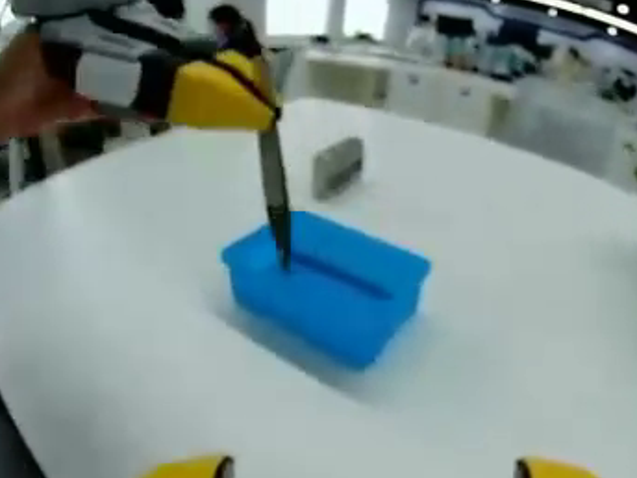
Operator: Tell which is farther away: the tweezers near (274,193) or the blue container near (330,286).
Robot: I'd go with the blue container.
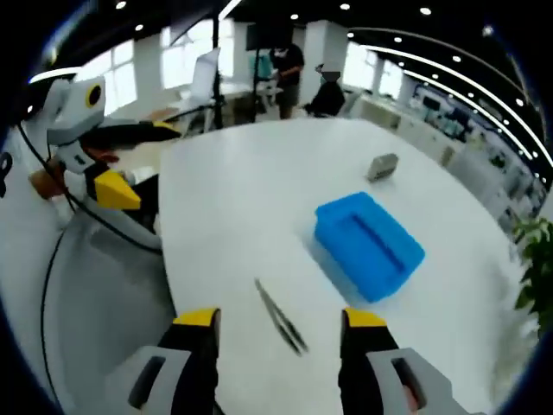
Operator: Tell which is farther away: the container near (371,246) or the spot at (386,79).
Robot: I'd go with the spot at (386,79).
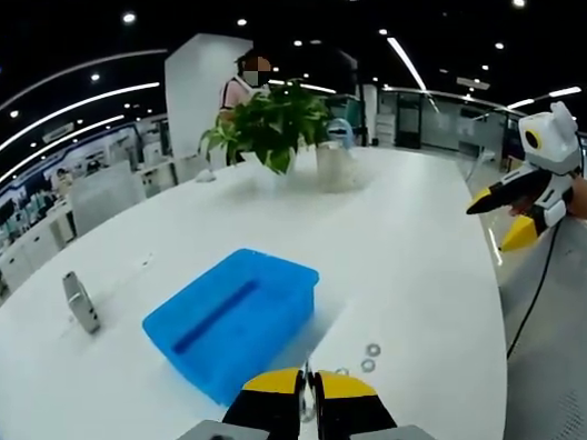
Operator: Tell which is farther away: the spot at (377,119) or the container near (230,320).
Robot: I'd go with the spot at (377,119).
